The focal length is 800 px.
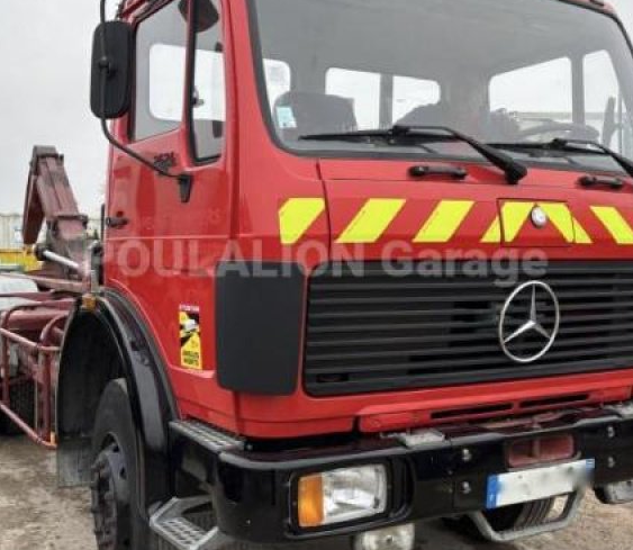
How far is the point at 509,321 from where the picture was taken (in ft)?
9.02

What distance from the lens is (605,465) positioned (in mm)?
2914

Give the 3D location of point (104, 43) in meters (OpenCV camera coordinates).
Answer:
(-0.76, -0.83, 2.85)

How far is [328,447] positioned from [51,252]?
4122mm

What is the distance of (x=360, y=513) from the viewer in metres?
2.47

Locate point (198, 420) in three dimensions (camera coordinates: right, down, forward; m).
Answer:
(-0.41, 0.50, 2.80)

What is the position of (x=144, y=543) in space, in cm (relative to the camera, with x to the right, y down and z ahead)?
(-63, 98, 296)

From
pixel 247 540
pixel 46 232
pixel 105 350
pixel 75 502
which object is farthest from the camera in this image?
pixel 46 232

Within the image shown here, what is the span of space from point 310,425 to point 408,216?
0.73 metres

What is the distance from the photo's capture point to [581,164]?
9.90ft

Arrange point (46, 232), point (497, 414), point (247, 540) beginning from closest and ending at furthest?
point (247, 540) → point (497, 414) → point (46, 232)

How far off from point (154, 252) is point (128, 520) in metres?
1.03

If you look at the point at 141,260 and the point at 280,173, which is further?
the point at 141,260

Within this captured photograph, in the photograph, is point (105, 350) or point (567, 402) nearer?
point (567, 402)

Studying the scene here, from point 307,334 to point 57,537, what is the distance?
243cm

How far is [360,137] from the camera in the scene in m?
2.65

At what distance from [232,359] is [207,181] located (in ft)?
2.06

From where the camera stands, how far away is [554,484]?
2.80 m

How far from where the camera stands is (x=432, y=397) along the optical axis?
2672mm

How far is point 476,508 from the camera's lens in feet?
8.70

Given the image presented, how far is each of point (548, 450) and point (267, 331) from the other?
115 centimetres

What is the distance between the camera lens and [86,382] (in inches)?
148

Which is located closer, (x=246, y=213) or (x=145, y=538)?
(x=246, y=213)
